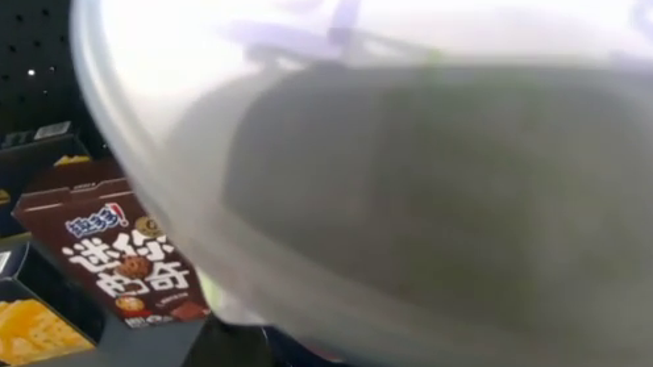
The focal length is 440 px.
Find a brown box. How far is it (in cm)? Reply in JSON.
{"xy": [79, 211], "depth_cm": 26.2}
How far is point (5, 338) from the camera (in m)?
0.32
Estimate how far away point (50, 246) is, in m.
0.28
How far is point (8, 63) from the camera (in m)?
0.40
